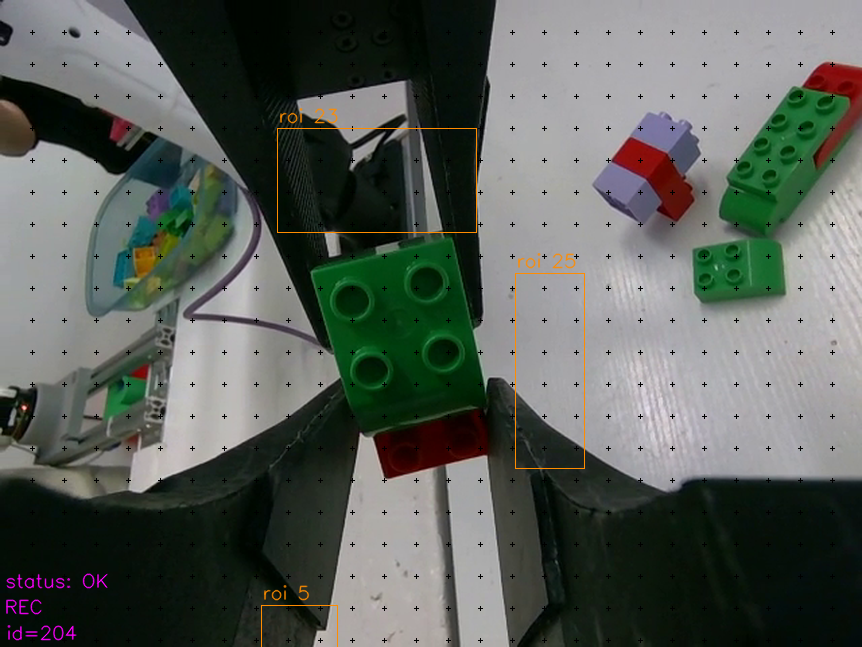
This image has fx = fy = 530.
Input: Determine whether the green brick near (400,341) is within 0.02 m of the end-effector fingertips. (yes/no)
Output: no
